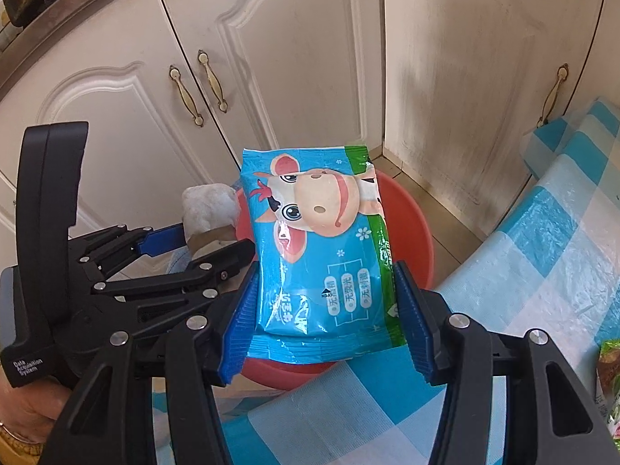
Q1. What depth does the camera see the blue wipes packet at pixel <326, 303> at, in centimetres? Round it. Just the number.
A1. 11

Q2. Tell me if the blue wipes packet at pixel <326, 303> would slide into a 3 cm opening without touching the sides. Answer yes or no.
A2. No.

